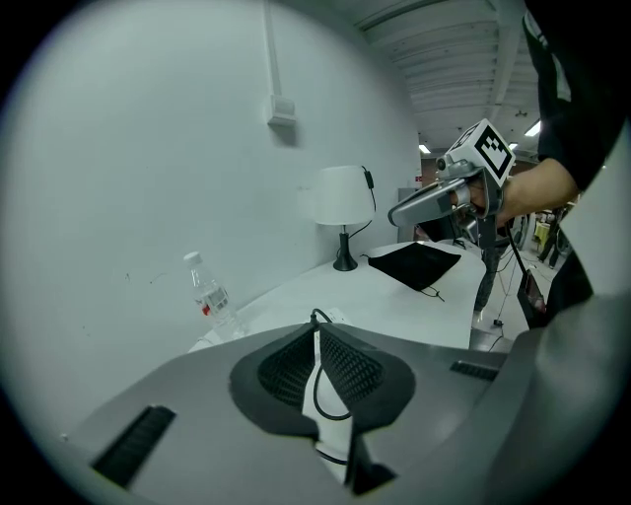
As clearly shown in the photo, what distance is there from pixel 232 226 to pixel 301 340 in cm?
37.9

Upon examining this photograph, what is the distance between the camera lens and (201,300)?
0.231 meters

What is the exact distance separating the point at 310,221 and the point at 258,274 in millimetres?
263

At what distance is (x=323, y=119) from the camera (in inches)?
18.72

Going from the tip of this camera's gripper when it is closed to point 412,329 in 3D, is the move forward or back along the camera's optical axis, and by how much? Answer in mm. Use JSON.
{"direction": "forward", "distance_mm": 157}

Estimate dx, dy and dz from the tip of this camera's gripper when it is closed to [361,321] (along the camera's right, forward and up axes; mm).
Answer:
(97, 212, -106)

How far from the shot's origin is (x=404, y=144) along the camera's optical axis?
1.044 meters

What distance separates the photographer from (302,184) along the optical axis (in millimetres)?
488

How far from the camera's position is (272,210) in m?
0.440

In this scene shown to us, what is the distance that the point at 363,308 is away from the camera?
361mm

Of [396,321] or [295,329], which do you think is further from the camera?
[396,321]

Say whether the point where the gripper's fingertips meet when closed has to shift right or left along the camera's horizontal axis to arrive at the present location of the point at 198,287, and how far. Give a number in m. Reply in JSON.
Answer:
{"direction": "left", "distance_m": 0.225}

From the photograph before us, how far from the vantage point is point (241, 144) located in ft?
1.077

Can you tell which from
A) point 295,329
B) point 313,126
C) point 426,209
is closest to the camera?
point 295,329

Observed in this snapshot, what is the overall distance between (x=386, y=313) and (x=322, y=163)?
21.69 inches

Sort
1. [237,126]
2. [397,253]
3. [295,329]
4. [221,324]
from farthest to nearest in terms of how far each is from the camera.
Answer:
[397,253], [237,126], [221,324], [295,329]

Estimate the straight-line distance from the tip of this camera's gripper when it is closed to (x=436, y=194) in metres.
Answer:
0.184

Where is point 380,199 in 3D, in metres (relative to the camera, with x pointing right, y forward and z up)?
(0.398, 0.858, 0.333)

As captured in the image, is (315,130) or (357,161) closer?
(315,130)

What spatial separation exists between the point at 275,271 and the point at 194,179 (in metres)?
0.359

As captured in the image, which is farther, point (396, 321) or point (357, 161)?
point (357, 161)

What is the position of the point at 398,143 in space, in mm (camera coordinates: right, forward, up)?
(669, 954, 889)

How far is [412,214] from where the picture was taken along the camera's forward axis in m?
0.163

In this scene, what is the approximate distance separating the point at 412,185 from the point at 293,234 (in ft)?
4.477

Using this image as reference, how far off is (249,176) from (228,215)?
0.126 metres

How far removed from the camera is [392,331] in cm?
27.7

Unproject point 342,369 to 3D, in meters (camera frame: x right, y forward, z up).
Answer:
(0.016, 0.078, -0.072)
